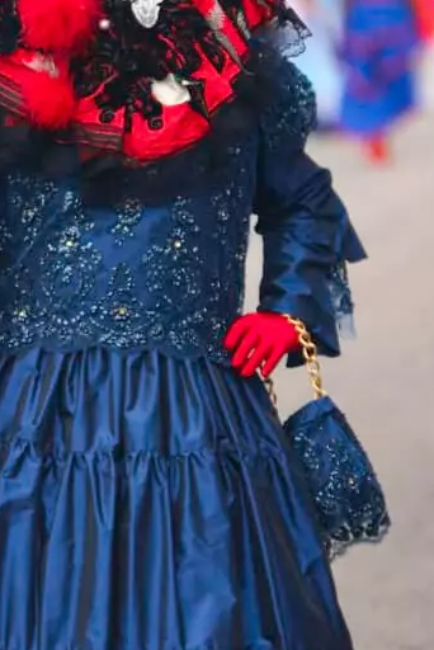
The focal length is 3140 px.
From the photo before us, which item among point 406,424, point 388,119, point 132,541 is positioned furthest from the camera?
point 388,119

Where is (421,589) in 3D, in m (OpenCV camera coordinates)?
(0.54, 0.70, 8.30)

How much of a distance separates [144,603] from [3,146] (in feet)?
2.55

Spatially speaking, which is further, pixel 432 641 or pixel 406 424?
pixel 406 424

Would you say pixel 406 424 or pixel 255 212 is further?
pixel 406 424

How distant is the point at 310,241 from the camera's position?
5236 millimetres

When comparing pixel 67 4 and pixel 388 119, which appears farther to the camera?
pixel 388 119

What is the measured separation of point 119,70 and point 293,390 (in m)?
6.76

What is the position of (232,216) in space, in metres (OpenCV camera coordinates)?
(0.03, -0.18, 5.15)

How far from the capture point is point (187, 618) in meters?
4.73

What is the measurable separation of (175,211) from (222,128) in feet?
0.50

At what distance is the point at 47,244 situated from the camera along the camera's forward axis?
199 inches

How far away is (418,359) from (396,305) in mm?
1889

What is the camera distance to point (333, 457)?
509 centimetres

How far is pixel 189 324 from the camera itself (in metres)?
5.06

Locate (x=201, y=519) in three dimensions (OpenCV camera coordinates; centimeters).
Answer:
(-2, 30, 483)

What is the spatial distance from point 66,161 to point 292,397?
644 cm

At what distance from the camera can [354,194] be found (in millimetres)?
20434

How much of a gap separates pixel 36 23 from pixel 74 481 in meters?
0.71

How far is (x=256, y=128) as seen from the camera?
5.15m

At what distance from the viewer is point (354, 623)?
25.7ft

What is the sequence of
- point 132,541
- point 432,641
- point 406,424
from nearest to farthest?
point 132,541
point 432,641
point 406,424

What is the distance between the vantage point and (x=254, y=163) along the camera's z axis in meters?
5.19
